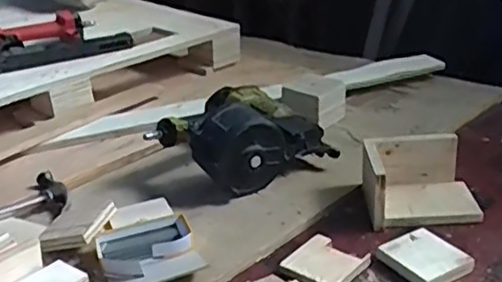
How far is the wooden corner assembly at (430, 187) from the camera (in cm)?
91.4
